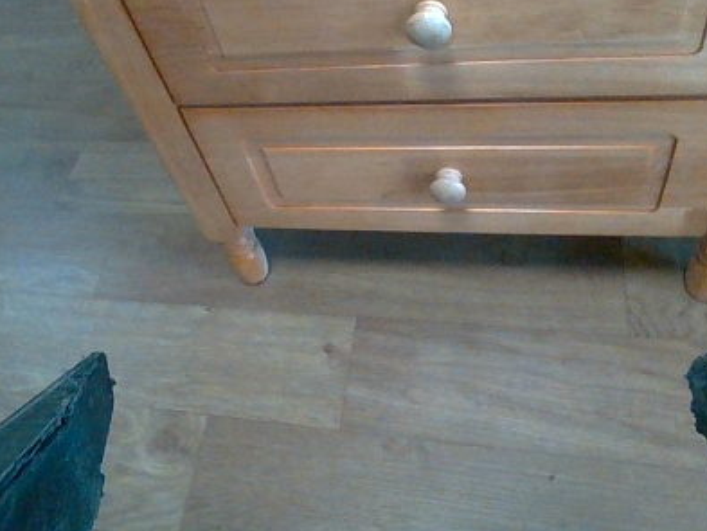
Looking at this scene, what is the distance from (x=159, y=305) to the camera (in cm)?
71.9

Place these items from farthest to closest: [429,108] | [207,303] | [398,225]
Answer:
1. [207,303]
2. [398,225]
3. [429,108]

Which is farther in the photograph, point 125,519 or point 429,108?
point 125,519

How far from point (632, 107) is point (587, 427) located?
0.271 metres

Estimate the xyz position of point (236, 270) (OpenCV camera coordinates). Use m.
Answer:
(-0.114, 0.005, 0.696)

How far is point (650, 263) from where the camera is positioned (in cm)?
65.0

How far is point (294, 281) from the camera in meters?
0.706

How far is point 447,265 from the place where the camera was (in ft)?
2.251

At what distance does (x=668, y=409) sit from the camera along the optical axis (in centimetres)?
58.0

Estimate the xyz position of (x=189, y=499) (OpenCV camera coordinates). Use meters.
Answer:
(-0.135, 0.191, 0.598)

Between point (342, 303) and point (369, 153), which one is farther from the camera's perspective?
point (342, 303)

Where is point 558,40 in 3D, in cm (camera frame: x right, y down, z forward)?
(11.4, -12.5, 39.2)

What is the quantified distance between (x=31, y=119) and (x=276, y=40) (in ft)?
2.027

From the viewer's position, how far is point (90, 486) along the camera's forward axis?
0.305 feet

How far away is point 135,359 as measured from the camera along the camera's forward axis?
689 mm

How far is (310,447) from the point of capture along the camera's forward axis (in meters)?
0.609

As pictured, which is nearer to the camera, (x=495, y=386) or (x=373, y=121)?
(x=373, y=121)

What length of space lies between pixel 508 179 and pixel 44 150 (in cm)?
62.8

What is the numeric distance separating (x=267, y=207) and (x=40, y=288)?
0.324m

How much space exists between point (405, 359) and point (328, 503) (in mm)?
138

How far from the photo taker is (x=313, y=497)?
0.585 metres

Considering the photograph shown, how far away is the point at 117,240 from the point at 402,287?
0.321m

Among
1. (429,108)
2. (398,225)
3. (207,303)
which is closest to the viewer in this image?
(429,108)
